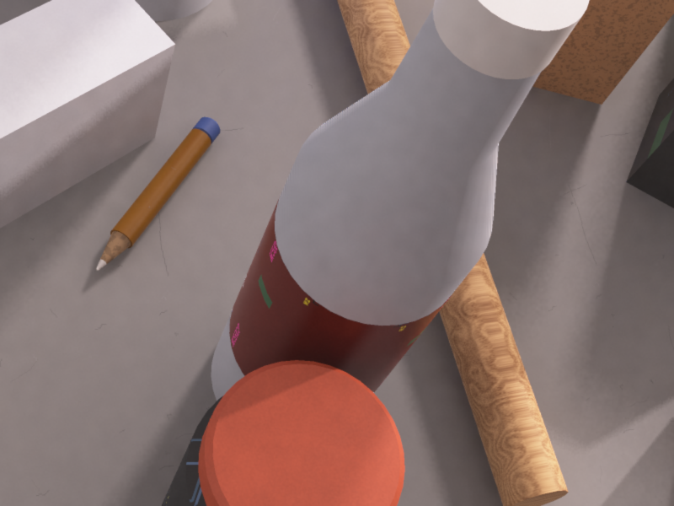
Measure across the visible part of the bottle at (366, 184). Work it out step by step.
Actual size: about 5.8 cm
Edge pixels: (297, 155), (490, 237)
Size in pixels = sqrt((490 - 297)^2 + (237 - 155)^2) = 210 px
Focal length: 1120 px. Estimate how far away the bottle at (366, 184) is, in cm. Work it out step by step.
Distance = focal length * actual size / size in pixels = 1120 * 5.8 / 210 = 30.9 cm
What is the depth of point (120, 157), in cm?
46.2
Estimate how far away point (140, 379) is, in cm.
42.0
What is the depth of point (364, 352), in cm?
34.2
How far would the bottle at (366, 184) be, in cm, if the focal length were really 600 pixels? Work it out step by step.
Distance = focal length * actual size / size in pixels = 600 * 5.8 / 210 = 16.6 cm
